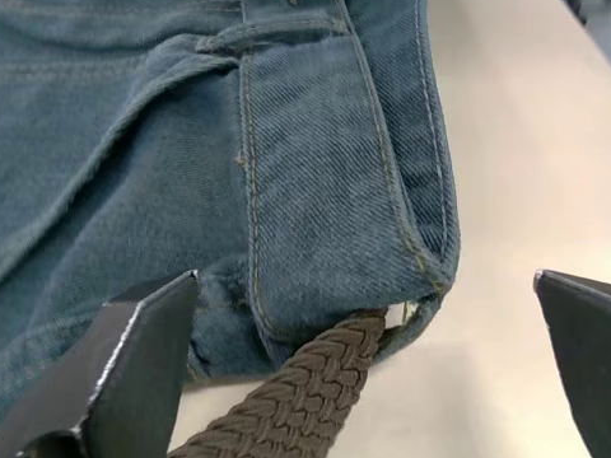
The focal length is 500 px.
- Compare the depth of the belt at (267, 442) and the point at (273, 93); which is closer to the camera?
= belt at (267, 442)
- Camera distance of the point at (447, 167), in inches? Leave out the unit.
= 5.1
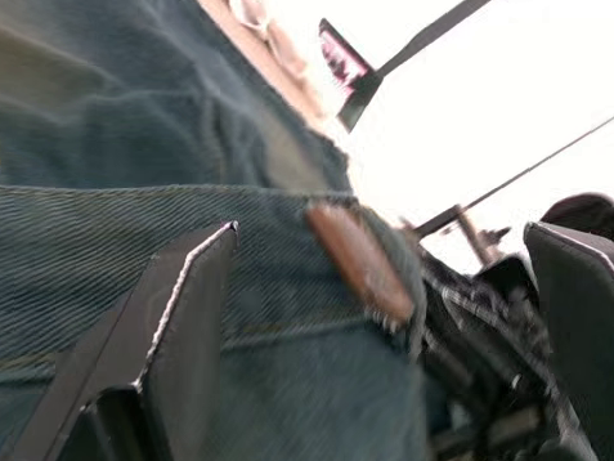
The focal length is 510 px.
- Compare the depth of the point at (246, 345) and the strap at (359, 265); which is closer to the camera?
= point at (246, 345)
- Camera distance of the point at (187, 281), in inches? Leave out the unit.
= 2.9
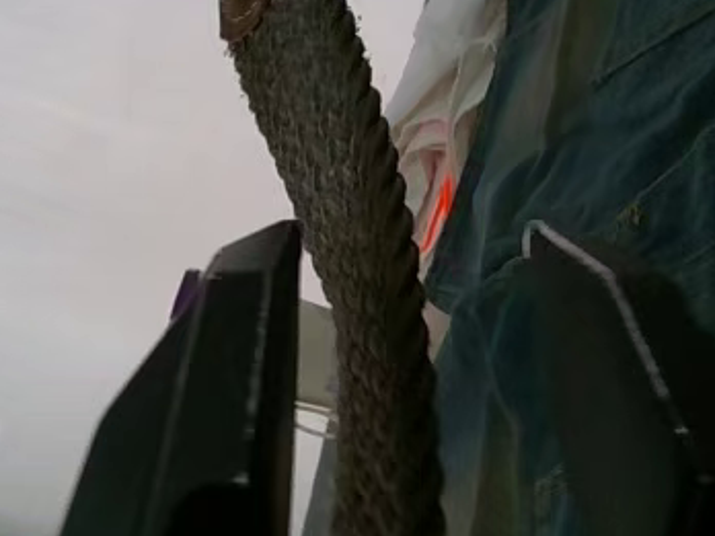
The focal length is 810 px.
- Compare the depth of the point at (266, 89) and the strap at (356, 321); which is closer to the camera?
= strap at (356, 321)
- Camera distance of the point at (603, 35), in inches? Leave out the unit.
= 15.5
